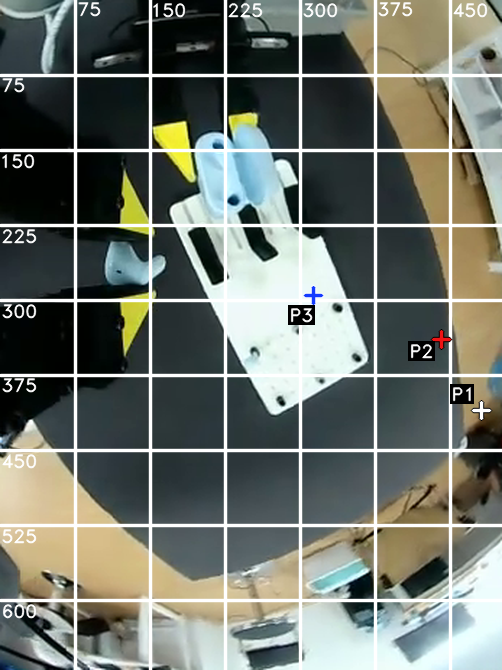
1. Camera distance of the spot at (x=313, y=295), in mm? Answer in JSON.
{"value_mm": 376}
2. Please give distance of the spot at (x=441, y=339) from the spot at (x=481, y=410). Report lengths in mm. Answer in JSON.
{"value_mm": 1736}
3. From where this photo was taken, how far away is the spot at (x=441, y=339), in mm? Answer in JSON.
{"value_mm": 446}
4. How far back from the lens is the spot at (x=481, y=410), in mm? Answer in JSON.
{"value_mm": 1582}
